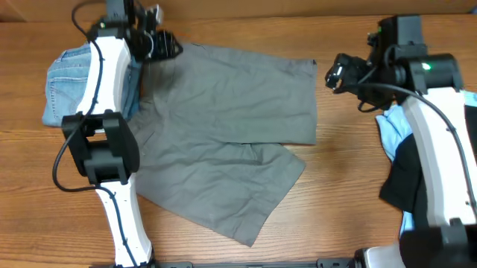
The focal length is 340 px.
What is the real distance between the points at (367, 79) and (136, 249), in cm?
53.3
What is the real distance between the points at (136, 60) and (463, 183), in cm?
73.1
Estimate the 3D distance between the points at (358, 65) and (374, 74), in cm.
5.8
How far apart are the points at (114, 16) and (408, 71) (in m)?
0.57
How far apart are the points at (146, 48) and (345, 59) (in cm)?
44.0
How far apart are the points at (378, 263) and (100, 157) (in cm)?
53.6
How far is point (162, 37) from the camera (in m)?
0.81
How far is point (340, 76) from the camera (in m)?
0.65
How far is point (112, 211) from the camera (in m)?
0.61
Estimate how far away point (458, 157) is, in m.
0.42
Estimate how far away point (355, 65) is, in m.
0.63
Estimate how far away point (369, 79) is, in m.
0.59
